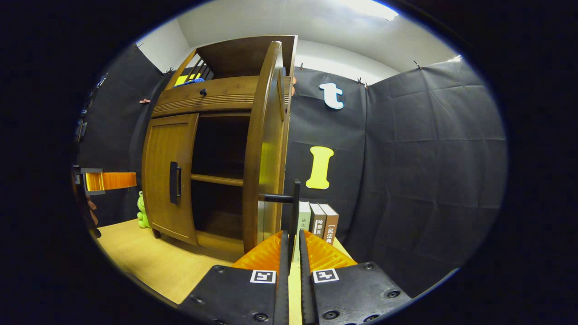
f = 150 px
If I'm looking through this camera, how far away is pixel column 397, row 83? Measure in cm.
69.3 centimeters
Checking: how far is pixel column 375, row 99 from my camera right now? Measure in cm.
93.1 centimeters
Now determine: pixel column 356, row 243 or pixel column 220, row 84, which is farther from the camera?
Pixel column 356, row 243
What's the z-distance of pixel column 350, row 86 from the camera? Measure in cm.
101.3 centimeters
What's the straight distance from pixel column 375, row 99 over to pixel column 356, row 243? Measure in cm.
129.5 centimeters
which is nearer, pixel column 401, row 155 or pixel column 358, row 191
Pixel column 401, row 155
